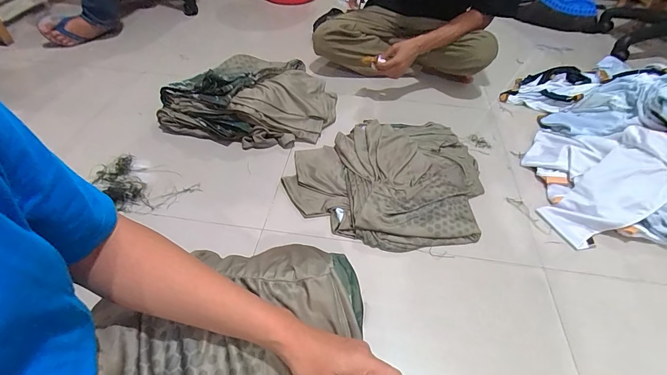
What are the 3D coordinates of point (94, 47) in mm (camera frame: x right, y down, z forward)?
(-875, -513, 1259)

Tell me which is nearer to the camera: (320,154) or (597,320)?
(597,320)

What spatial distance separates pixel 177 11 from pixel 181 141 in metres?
0.869

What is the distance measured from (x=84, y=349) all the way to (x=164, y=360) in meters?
0.104

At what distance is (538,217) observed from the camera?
0.806 metres

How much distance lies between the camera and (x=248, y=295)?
41.2cm

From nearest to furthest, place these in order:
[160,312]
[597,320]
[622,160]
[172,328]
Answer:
[160,312] < [172,328] < [597,320] < [622,160]

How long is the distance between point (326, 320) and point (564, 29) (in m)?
1.864

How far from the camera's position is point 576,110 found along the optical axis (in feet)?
3.405

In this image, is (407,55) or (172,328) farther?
(407,55)

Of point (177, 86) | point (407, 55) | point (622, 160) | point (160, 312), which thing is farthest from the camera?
point (407, 55)

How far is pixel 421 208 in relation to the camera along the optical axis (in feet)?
2.500

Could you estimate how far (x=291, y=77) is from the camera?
1.035m

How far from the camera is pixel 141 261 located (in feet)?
1.266

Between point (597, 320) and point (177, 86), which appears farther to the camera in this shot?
point (177, 86)

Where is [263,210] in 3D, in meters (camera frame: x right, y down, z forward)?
(-0.162, 0.052, 0.793)

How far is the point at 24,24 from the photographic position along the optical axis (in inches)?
48.62

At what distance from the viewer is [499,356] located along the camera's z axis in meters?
0.592

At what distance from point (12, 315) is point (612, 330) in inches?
33.75

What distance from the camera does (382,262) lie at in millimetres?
709

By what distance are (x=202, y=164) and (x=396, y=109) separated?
633 millimetres

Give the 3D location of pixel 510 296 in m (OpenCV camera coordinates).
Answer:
(0.345, 0.212, 0.669)

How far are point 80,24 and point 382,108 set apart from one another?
1.099 meters
